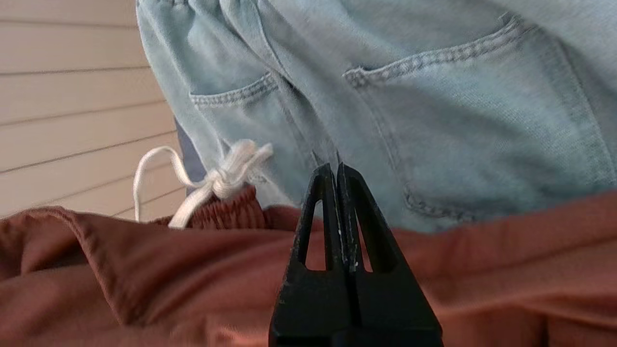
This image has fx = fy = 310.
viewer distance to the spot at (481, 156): 7.7 inches.
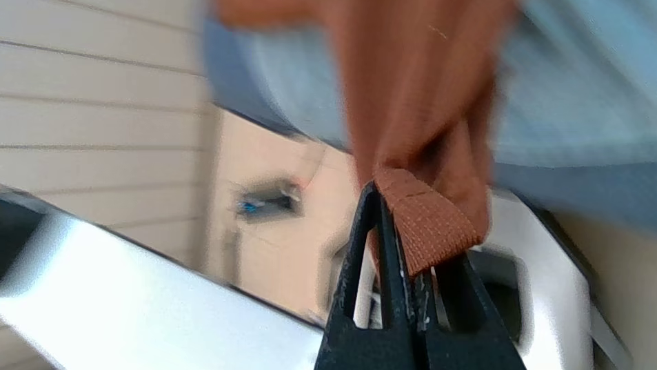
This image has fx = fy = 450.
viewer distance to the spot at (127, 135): 55.2 inches.
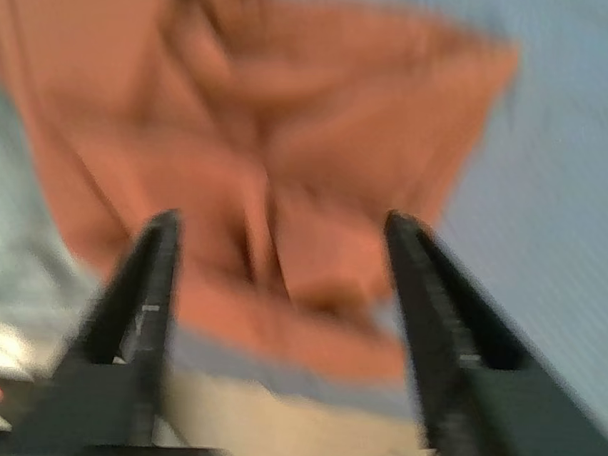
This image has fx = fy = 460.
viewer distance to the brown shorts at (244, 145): 10.8 inches.
